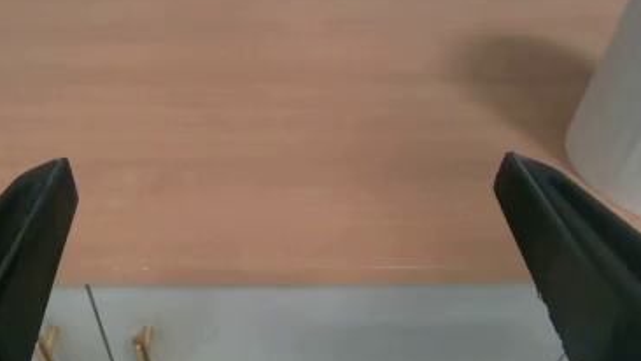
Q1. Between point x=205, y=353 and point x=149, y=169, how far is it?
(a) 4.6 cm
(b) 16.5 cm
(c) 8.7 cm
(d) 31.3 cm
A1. b

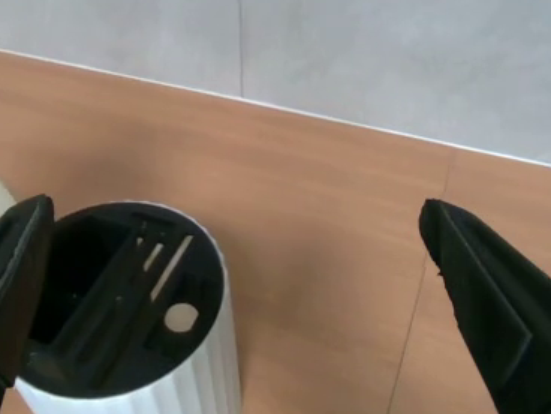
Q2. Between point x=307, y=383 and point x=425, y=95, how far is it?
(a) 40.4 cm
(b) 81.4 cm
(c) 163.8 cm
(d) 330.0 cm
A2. a

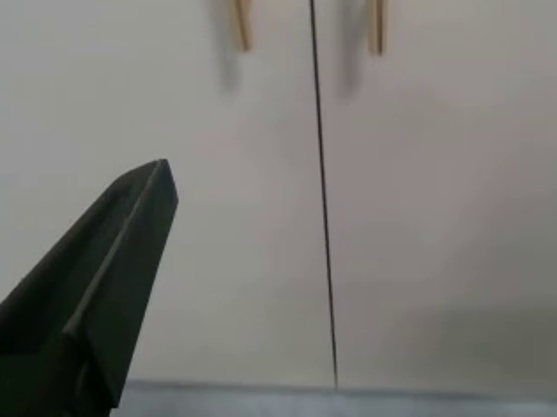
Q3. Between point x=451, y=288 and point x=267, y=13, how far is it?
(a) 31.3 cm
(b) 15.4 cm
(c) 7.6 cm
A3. a

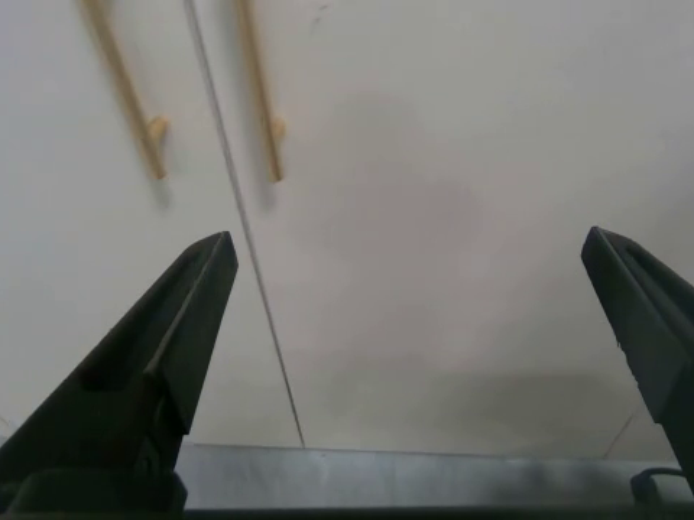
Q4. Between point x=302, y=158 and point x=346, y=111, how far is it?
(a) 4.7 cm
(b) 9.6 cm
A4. a

